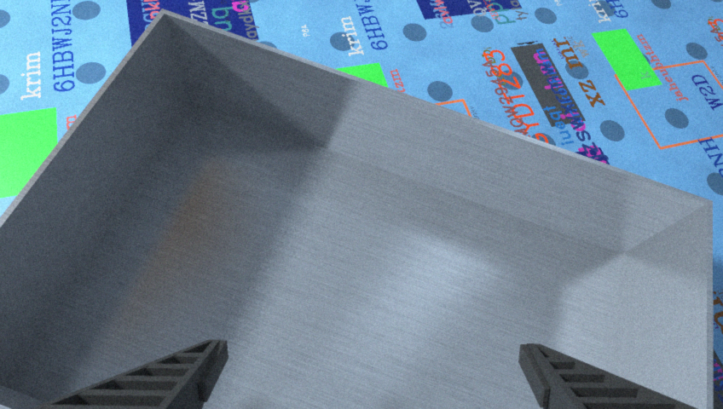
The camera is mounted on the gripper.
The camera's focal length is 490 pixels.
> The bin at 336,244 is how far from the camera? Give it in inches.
10.4
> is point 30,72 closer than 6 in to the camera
no
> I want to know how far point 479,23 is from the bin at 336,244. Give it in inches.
8.0
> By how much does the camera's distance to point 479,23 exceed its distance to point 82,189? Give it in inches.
5.3
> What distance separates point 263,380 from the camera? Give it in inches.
9.0
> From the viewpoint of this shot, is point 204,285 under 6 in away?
no
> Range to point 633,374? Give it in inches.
9.1
